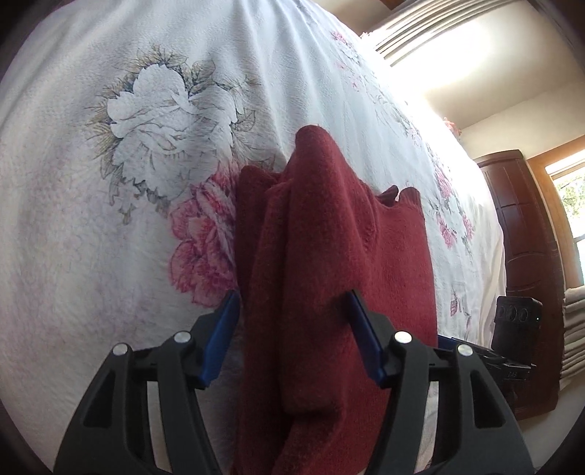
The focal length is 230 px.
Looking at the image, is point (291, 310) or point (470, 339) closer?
point (291, 310)

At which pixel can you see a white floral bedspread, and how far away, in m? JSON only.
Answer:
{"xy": [109, 255], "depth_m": 0.094}

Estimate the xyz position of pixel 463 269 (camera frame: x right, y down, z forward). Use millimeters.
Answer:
(475, 81, 496)

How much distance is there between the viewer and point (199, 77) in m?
0.175

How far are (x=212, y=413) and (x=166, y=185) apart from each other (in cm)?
15.0

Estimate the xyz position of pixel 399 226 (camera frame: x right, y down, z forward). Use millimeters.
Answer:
(118, -16, 232)

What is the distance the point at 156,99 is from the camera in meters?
0.138

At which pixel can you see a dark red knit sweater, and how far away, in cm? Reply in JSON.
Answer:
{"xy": [329, 255], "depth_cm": 11.7}

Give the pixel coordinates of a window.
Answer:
(570, 204)

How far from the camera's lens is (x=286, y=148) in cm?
22.1

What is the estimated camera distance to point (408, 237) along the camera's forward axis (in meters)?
0.231

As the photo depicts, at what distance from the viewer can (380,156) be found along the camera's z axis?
1.238ft

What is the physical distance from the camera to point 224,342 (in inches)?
3.52

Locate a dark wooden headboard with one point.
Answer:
(527, 234)

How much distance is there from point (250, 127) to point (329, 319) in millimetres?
182

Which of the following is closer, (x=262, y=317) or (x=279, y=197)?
(x=262, y=317)

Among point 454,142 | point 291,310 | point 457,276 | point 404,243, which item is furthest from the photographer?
point 454,142

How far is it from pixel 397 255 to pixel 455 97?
1.991m

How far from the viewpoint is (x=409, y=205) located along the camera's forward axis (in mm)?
275

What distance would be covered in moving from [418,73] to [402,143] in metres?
1.291

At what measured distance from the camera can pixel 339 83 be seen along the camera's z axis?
1.273 feet
